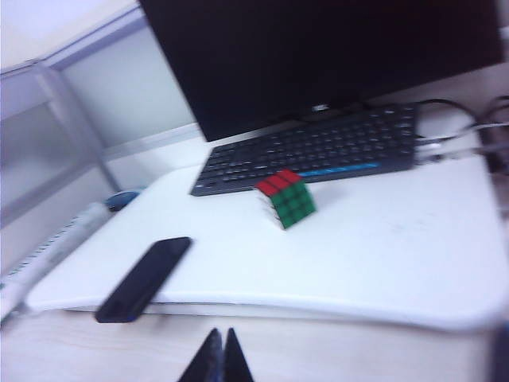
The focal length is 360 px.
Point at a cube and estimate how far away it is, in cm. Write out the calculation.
Position in the image: (285, 198)
Edges: (273, 174), (301, 219)
Apparent size = √((301 - 273)² + (219 - 174)²) = 53 px
Physical size ≈ 7.9 cm
Depth = focal length × physical size / apparent size = 360 × 7.9 / 53 = 53.7 cm
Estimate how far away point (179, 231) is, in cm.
63.4
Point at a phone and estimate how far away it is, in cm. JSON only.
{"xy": [145, 277], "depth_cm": 52.2}
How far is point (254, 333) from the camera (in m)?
0.442
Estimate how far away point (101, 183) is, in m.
1.047
